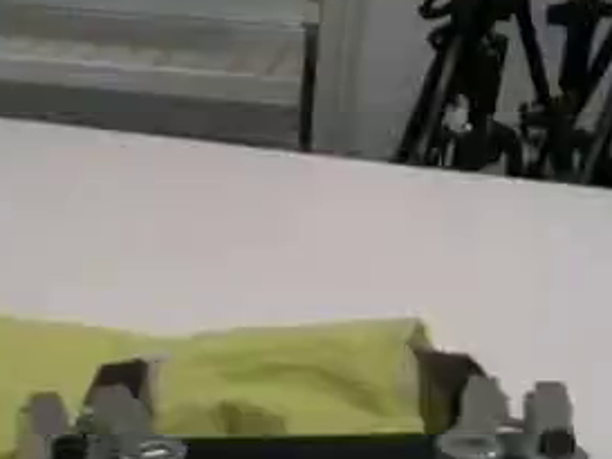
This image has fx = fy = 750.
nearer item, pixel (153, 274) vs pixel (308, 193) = Pixel (153, 274).
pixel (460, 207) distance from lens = 54 cm.
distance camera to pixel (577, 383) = 36 cm.
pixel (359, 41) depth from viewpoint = 152 cm.
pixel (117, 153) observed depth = 59 cm.
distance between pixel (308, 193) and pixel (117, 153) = 16 cm.
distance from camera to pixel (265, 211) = 51 cm.
